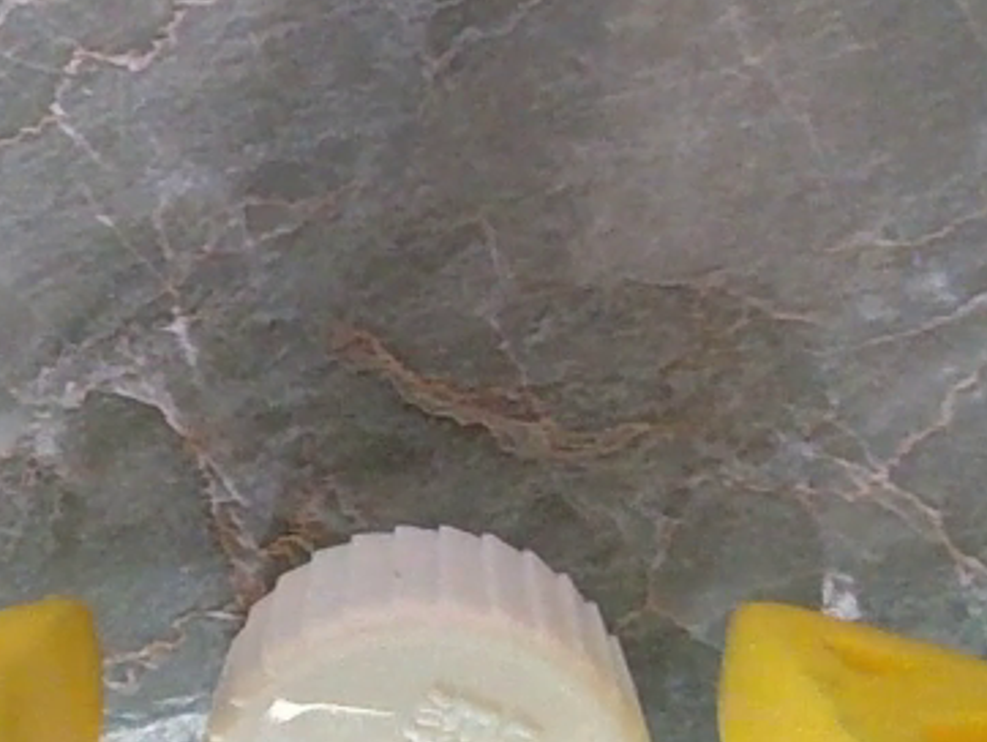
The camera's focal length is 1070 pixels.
> how far the cap at (426, 699) from gripper fingers
Answer in cm.
0.4 centimeters
